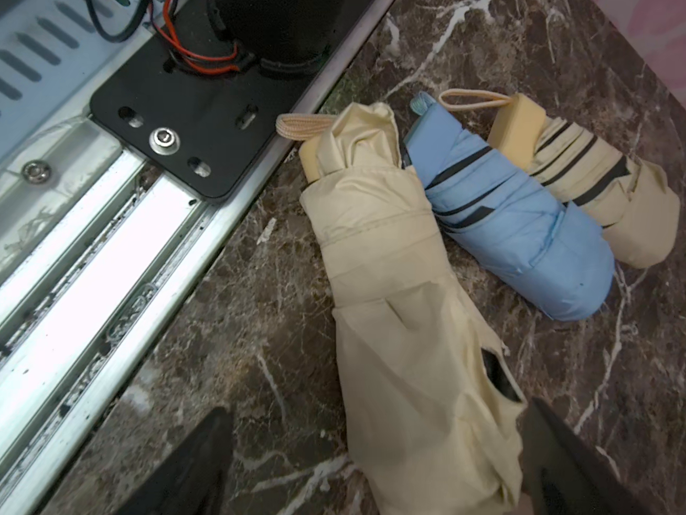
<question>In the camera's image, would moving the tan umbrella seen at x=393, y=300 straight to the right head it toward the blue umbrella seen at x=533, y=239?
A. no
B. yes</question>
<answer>B</answer>
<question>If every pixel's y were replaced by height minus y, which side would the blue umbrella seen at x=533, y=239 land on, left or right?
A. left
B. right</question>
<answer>B</answer>
